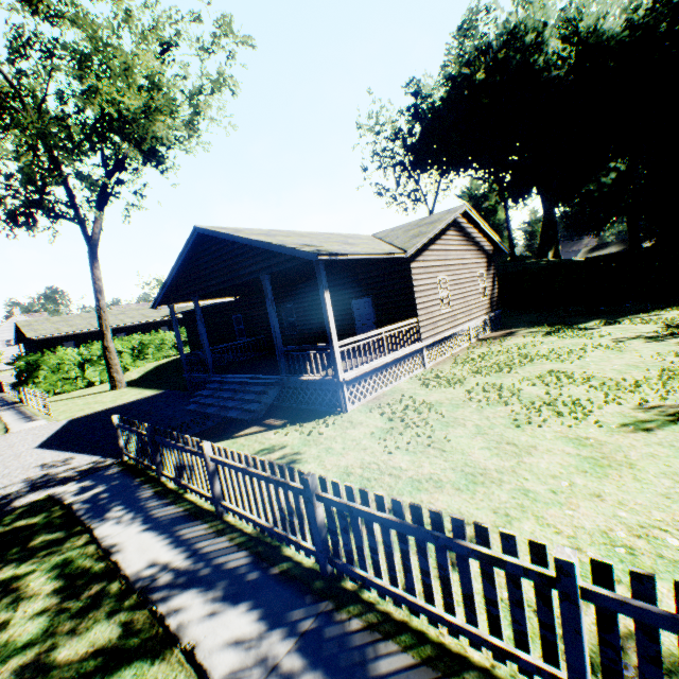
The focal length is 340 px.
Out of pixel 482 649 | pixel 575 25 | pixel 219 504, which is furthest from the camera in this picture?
pixel 575 25

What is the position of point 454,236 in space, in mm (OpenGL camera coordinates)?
(5542, 4980, -16344)

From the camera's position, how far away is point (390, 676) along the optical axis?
2799 millimetres

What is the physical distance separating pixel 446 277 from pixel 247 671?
48.3 feet

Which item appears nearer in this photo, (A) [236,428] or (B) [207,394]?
(A) [236,428]

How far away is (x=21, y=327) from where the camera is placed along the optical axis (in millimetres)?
35781

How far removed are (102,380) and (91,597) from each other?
29.6m

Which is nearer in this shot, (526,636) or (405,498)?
(526,636)

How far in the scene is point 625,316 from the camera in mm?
17125

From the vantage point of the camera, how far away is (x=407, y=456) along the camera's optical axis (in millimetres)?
6648

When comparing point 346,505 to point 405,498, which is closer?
point 346,505

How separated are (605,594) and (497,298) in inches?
804

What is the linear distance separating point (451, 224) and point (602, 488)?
45.2ft

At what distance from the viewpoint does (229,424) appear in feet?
35.2

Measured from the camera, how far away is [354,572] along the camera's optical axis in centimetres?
371

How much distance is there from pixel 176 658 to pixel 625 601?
12.5 ft

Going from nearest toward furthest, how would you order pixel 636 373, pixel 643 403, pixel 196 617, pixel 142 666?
pixel 142 666
pixel 196 617
pixel 643 403
pixel 636 373

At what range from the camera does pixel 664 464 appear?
5.05m

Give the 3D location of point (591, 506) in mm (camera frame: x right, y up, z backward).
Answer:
(3302, -2190, -4449)

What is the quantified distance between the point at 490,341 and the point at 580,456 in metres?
11.6

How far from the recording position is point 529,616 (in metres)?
3.18

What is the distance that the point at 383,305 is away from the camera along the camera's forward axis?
46.6 ft

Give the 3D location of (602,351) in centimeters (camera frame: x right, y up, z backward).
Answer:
(896, -42, -1159)
